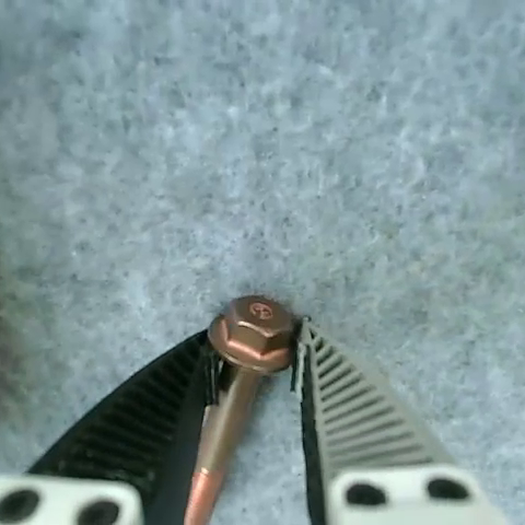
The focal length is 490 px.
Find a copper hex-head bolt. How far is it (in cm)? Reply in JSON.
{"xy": [252, 334], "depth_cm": 11.0}
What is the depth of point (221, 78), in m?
0.094
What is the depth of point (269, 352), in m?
0.113
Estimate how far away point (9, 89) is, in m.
0.092
